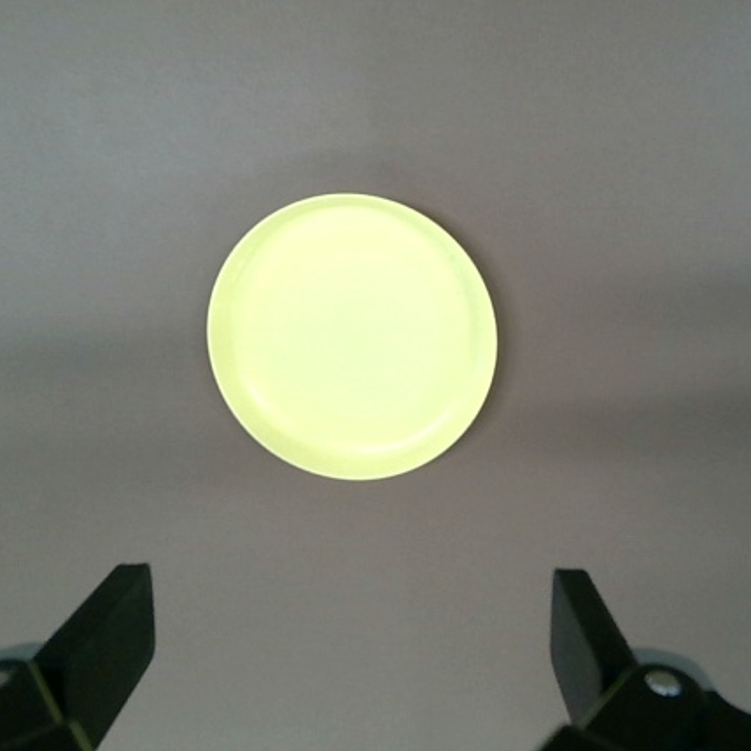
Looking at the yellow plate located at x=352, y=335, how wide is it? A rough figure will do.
185 mm.
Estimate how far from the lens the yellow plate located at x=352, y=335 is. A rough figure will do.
441 mm.
